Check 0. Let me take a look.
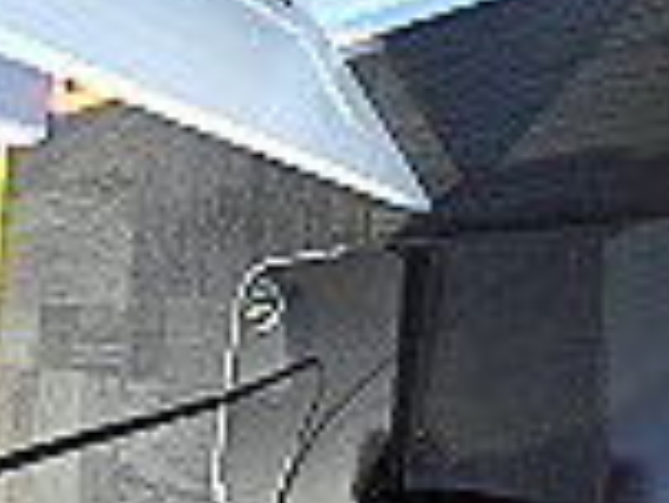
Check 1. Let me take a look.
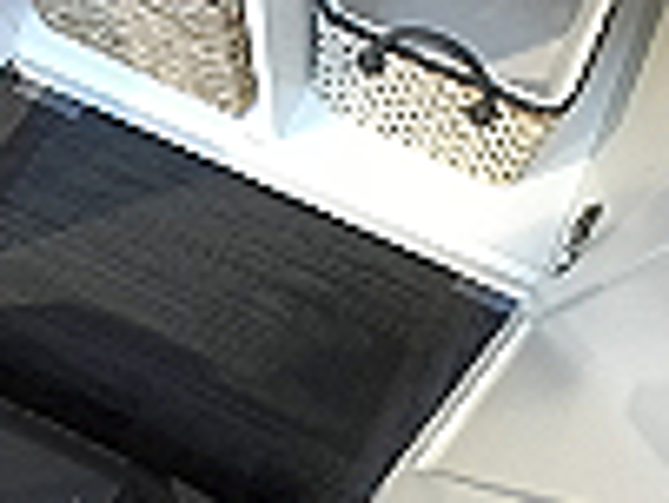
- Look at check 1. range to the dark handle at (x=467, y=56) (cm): 60.5
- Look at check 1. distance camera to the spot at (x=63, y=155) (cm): 86.5
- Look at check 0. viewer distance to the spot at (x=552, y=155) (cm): 78.1
